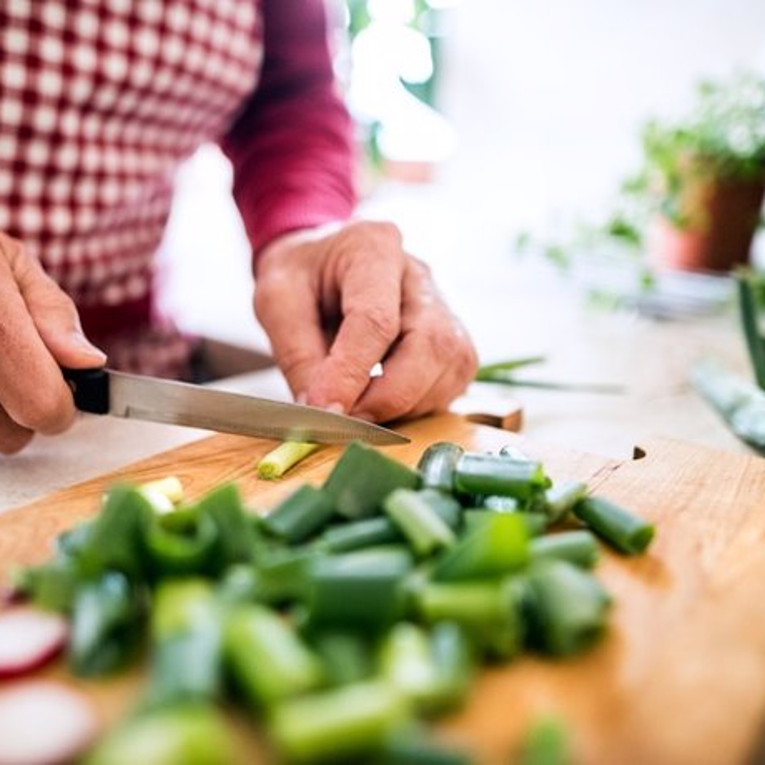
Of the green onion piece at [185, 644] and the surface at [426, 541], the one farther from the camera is the surface at [426, 541].
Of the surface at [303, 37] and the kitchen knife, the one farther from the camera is the surface at [303, 37].
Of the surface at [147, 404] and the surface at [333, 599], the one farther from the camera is the surface at [147, 404].
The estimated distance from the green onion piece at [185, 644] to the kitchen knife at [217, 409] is 144 mm.
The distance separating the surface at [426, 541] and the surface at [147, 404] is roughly 138 mm.
